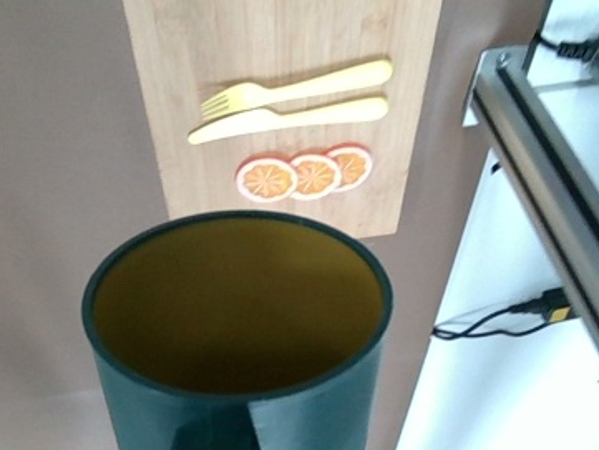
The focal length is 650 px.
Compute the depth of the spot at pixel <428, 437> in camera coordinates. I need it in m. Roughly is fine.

1.23 metres.

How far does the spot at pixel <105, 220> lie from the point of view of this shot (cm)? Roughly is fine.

64 centimetres.

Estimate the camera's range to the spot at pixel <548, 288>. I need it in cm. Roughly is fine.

89 centimetres.

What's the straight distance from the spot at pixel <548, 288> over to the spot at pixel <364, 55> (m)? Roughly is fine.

0.50 metres.

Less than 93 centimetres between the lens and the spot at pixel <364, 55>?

Yep.

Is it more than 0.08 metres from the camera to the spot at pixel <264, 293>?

Yep.

